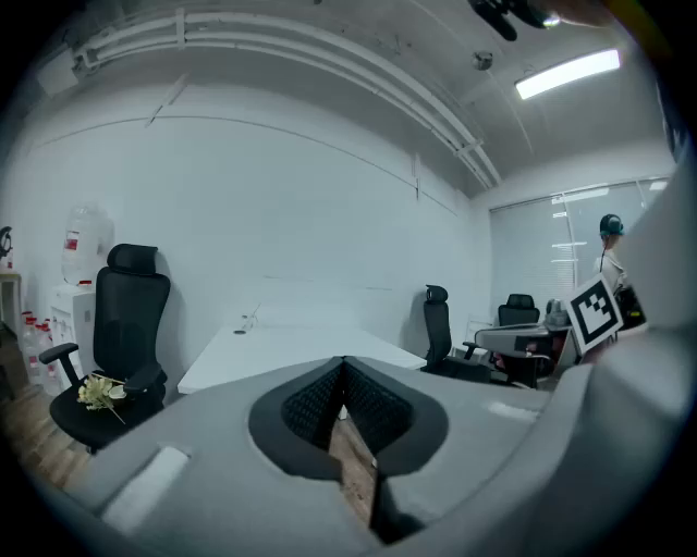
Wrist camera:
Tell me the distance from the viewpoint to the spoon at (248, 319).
~799 millimetres.
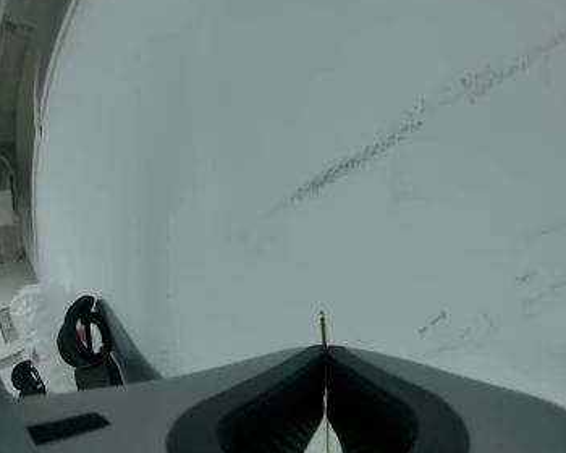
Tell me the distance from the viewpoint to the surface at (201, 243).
~277 millimetres.
